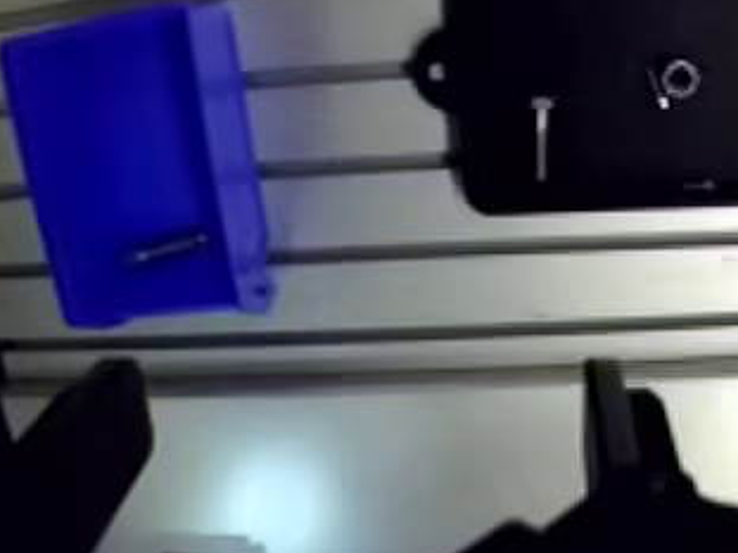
Q1. What's the distance from my viewpoint to the point at [414, 539]? I need it in mm.
A1. 565 millimetres

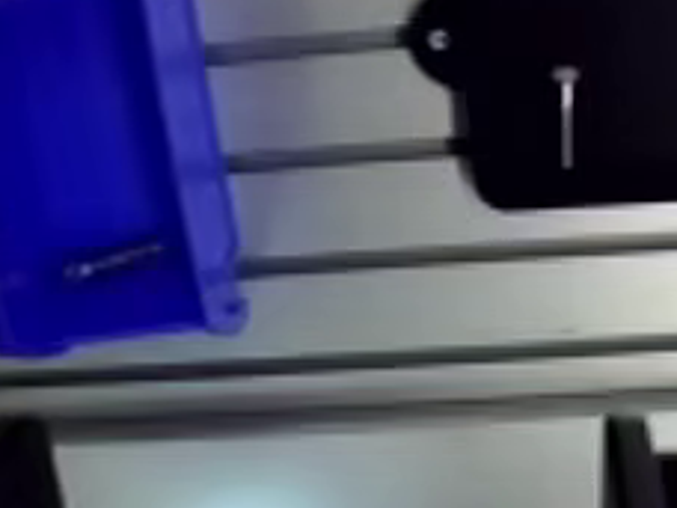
Q2. What's the distance from my viewpoint to the point at [363, 453]? I need it in mm.
A2. 545 millimetres

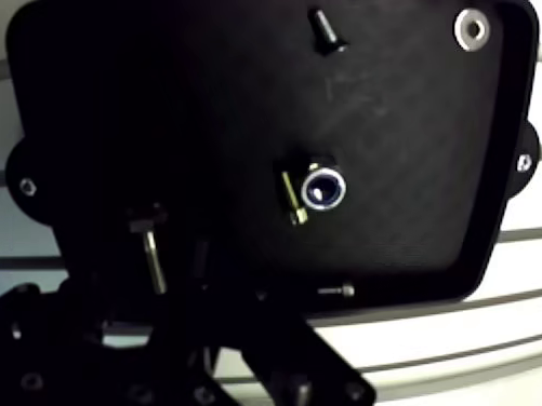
Q3. What's the distance from my viewpoint to the point at [486, 312]? I need it in mm.
A3. 234 millimetres

